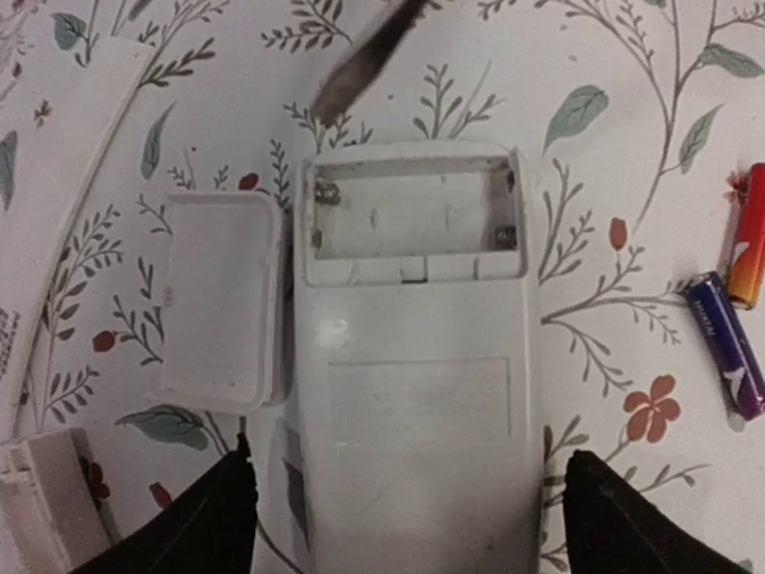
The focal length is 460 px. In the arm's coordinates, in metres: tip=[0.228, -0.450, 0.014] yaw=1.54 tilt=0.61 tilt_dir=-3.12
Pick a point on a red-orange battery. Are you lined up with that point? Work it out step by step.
Red-orange battery: at (764, 183)
Spot straight below the gripper: (409, 477)
Gap right in the image ~ 0.104 m
Gap up in the image ~ 0.070 m
Image right, in the arm's axes = (cos(yaw), sin(yaw)) = (cos(1.54), sin(1.54)) = (0.031, 1.000)
Image up, in the arm's axes = (-sin(yaw), cos(yaw)) = (-1.000, 0.031)
Move = gap right * image right + gap up * image up = 0.104 * (0.031, 1.000) + 0.070 * (-1.000, 0.031) = (-0.067, 0.106) m
New position = tip + move = (0.228, -0.450) + (-0.067, 0.106) = (0.161, -0.344) m
Length of the move = sqrt((-0.067)**2 + 0.106**2) = 0.125 m
Lined up (within 0.02 m)? 0.125 >= 0.02, so no
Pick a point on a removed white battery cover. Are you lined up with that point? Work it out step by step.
Removed white battery cover: at (227, 260)
Spot straight below the gripper: (409, 477)
Gap right in the image ~ -0.049 m
Gap up in the image ~ 0.052 m
Image right, in the arm's axes = (cos(yaw), sin(yaw)) = (cos(1.54), sin(1.54)) = (0.031, 1.000)
Image up, in the arm's axes = (-sin(yaw), cos(yaw)) = (-1.000, 0.031)
Move = gap right * image right + gap up * image up = -0.049 * (0.031, 1.000) + 0.052 * (-1.000, 0.031) = (-0.054, -0.047) m
New position = tip + move = (0.228, -0.450) + (-0.054, -0.047) = (0.174, -0.497) m
Length of the move = sqrt((-0.054)**2 + (-0.047)**2) = 0.072 m
Lined up (within 0.02 m)? 0.072 >= 0.02, so no
